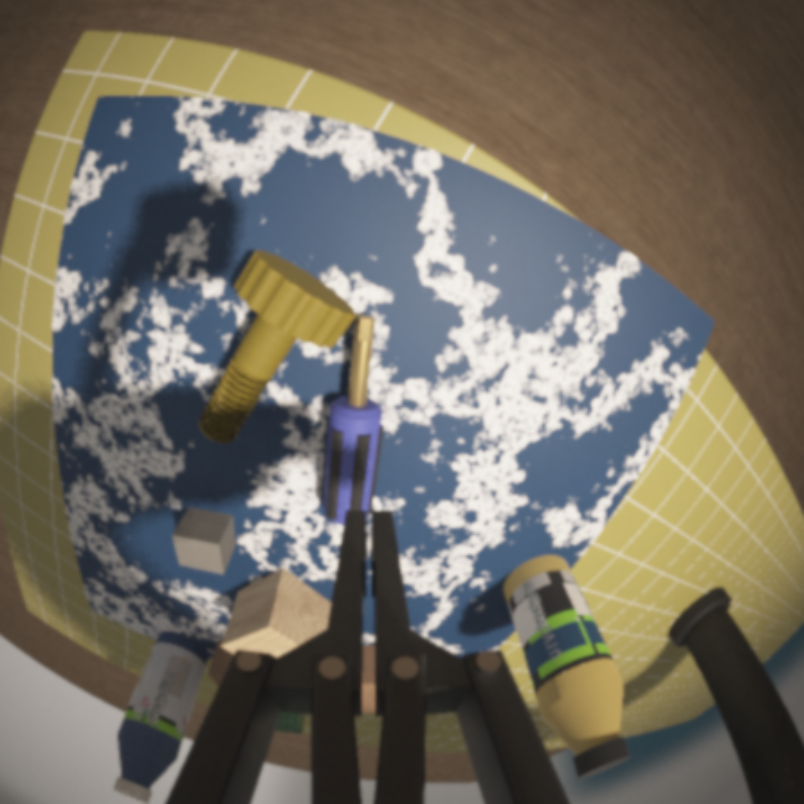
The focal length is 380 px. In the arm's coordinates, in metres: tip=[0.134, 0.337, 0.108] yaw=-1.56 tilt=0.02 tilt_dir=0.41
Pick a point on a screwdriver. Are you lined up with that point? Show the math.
Screwdriver: at (352, 437)
Spot straight below the gripper: (370, 424)
Gap right in the picture: about -0.008 m
Gap up in the picture: about -0.005 m
Picture right, in the arm's axes = (cos(yaw), sin(yaw)) = (cos(-1.56), sin(-1.56)) = (0.011, -1.000)
Picture up, in the arm's axes = (-sin(yaw), cos(yaw)) = (1.000, 0.011)
Move = gap right * picture right + gap up * picture up = -0.008 * (0.011, -1.000) + (-0.005) * (1.000, 0.011) = (-0.005, 0.008) m
Goal = tip + move = (0.134, 0.337) + (-0.005, 0.008) = (0.129, 0.345) m
Distance to move = sqrt((-0.005)^2 + 0.008^2) = 0.009 m
Lined up (within 0.02 m)? 0.009 < 0.02, so yes
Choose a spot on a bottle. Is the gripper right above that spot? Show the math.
Bottle: at (568, 662)
Spot straight below the gripper: (370, 424)
Gap right in the picture: about 0.109 m
Gap up in the picture: about -0.117 m
Picture right, in the arm's axes = (cos(yaw), sin(yaw)) = (cos(-1.56), sin(-1.56)) = (0.011, -1.000)
Picture up, in the arm's axes = (-sin(yaw), cos(yaw)) = (1.000, 0.011)
Move = gap right * picture right + gap up * picture up = 0.109 * (0.011, -1.000) + (-0.117) * (1.000, 0.011) = (-0.116, -0.110) m
Goal = tip + move = (0.134, 0.337) + (-0.116, -0.110) = (0.018, 0.227) m
Distance to move = sqrt((-0.116)^2 + (-0.110)^2) = 0.160 m
Lined up (within 0.02 m)? 0.160 >= 0.02, so no
